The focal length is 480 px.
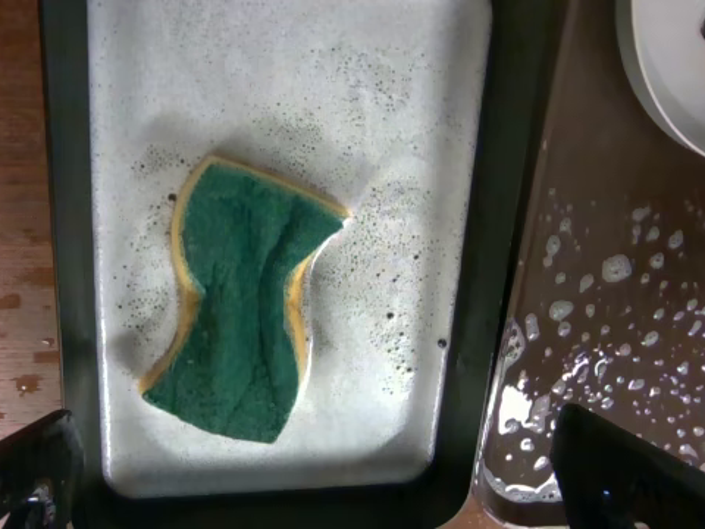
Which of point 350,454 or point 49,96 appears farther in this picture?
point 350,454

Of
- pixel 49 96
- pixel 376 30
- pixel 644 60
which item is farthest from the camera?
pixel 644 60

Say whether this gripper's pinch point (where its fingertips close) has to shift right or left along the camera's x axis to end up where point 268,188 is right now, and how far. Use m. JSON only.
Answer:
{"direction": "left", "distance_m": 0.031}

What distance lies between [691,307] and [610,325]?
0.185ft

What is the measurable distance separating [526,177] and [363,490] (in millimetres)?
195

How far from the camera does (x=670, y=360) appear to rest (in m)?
0.309

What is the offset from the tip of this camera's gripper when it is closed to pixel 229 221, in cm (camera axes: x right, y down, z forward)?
(-4.8, -5.3, 11.7)

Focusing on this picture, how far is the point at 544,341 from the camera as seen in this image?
283mm

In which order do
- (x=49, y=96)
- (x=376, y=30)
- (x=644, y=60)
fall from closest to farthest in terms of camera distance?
1. (x=49, y=96)
2. (x=376, y=30)
3. (x=644, y=60)

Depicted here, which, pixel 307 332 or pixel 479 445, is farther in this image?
pixel 479 445

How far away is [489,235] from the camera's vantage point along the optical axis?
25.5 cm

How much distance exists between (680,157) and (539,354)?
0.135 m

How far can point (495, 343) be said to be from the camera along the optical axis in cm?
27.3

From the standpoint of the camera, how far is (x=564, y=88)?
0.826 feet

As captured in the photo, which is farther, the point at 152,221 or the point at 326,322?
the point at 326,322

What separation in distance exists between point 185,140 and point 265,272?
0.070m

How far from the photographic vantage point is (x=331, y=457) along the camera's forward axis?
26.5 cm

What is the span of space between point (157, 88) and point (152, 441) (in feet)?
0.564

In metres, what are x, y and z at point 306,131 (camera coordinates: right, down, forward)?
(-0.022, -0.062, 0.223)

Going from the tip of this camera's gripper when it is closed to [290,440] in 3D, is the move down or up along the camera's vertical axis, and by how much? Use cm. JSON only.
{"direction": "down", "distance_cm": 6.1}

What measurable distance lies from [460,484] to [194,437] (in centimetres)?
15.5

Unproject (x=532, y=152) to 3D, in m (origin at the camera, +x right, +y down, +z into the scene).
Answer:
(0.092, -0.058, 0.250)

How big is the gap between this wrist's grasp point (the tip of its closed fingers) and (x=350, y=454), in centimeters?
18.7

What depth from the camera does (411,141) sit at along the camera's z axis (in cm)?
23.6

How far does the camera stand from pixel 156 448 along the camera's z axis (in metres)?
0.238

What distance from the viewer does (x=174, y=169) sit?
21.2 centimetres

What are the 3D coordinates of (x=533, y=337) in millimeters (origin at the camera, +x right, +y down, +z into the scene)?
(104, 42, 281)
